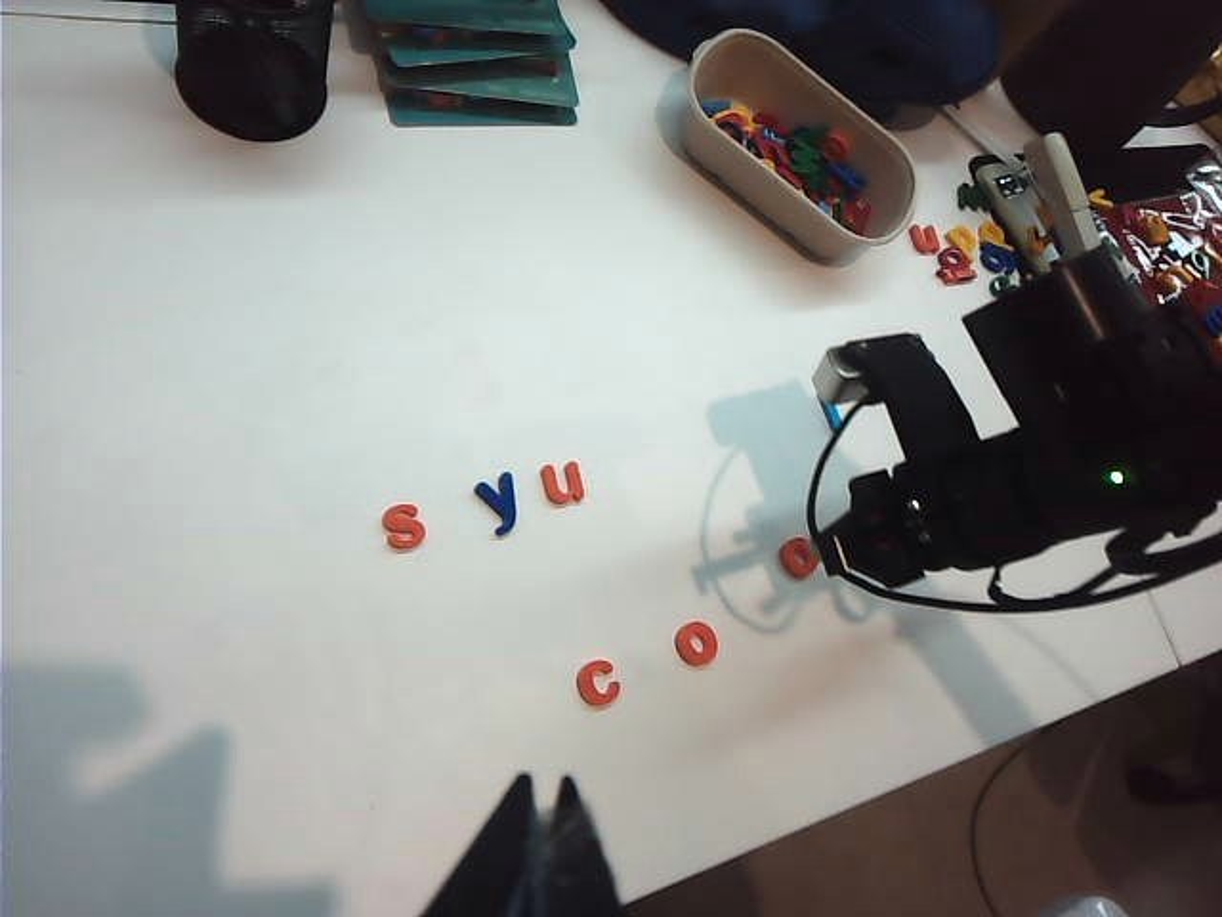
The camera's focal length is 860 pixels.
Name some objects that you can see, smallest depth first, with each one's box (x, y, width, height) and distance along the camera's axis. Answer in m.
red letter: [382, 504, 44, 46]; 0.462 m
red letter: [577, 659, 44, 48]; 0.468 m
black mesh cup: [176, 0, 156, 141]; 0.486 m
red letter: [674, 621, 44, 46]; 0.502 m
red letter: [540, 460, 44, 46]; 0.508 m
green plastic pouch: [380, 27, 195, 40]; 0.542 m
green plastic pouch: [386, 90, 191, 36]; 0.560 m
green plastic pouch: [380, 53, 199, 54]; 0.593 m
beige plastic container: [682, 29, 233, 235]; 0.649 m
red letter: [909, 224, 30, 30]; 0.694 m

